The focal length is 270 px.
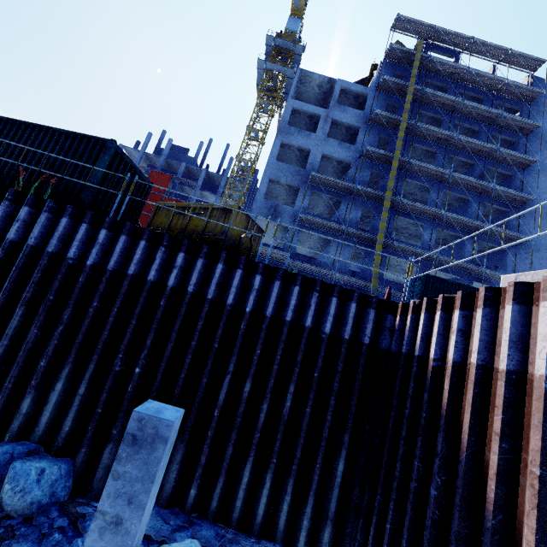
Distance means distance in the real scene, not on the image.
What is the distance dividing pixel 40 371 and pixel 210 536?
16.3ft

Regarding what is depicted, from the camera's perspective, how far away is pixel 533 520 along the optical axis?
2.85 meters

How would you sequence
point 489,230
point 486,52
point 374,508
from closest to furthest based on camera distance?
point 374,508
point 489,230
point 486,52

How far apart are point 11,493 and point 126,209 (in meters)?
7.90

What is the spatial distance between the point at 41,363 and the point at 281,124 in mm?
26406

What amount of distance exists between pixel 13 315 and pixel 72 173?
4409 millimetres

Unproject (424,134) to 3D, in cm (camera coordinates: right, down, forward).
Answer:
(1444, -1330, 2619)

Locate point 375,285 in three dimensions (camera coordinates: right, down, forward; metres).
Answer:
(7.46, 0.91, 19.98)

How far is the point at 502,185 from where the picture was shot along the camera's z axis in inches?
1136

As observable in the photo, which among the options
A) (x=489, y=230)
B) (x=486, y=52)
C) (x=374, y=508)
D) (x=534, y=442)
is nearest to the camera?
(x=534, y=442)

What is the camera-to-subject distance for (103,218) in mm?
7000

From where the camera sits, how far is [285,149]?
27.6 m

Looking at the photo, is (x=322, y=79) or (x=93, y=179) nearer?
(x=93, y=179)

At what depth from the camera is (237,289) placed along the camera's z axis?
6.78 meters

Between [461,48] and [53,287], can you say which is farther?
[461,48]

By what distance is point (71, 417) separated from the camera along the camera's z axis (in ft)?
19.4

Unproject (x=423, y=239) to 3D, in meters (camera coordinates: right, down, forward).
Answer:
(13.57, -3.06, 24.75)

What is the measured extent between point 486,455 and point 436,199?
24.5 meters

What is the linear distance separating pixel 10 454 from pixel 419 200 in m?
33.7

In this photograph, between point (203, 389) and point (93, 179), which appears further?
point (93, 179)

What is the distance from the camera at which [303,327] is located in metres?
6.70

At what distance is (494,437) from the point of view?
352 cm

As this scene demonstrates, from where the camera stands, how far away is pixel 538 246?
25.5m
